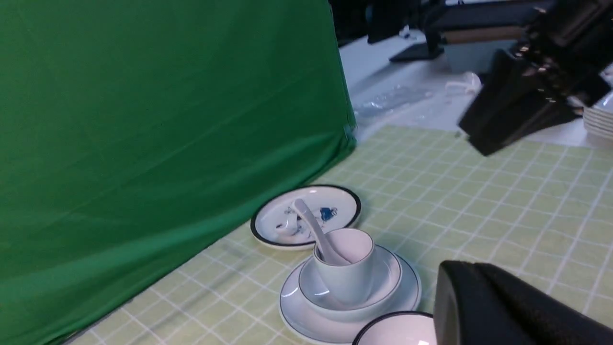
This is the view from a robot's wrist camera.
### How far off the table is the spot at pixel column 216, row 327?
0.000m

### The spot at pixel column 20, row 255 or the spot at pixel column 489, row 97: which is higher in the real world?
the spot at pixel column 489, row 97

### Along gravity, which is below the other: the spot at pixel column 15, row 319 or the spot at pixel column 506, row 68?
the spot at pixel column 15, row 319

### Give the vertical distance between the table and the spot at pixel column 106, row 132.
0.236m

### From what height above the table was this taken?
0.403m

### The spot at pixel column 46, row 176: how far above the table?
0.213m

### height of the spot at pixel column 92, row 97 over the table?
0.287m

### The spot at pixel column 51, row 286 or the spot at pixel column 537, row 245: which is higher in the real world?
the spot at pixel column 51, row 286

